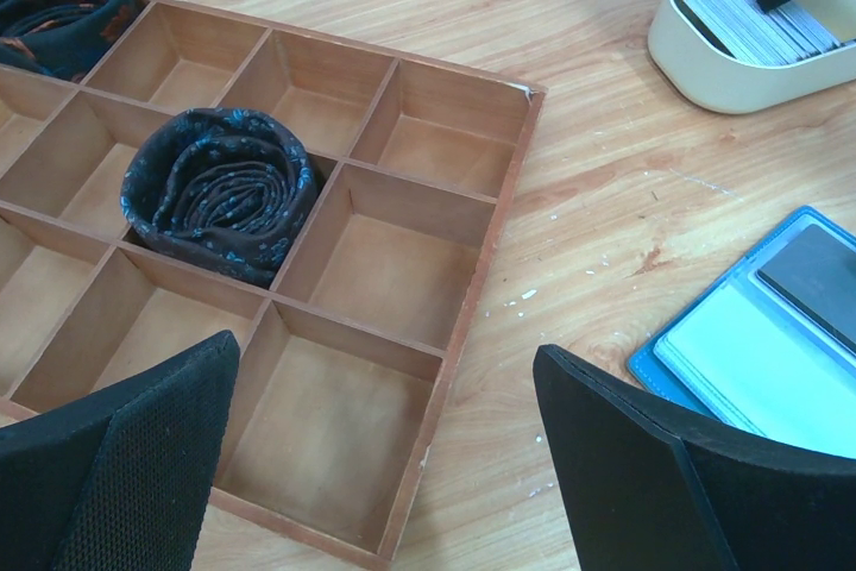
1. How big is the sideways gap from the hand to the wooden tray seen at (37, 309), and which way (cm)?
Left 19.6 centimetres.
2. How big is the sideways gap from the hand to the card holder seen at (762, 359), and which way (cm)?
Right 18.6 centimetres.
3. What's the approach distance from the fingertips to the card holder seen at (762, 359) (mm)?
58 millimetres.
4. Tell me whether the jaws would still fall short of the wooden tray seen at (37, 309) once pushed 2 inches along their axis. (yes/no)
Yes.
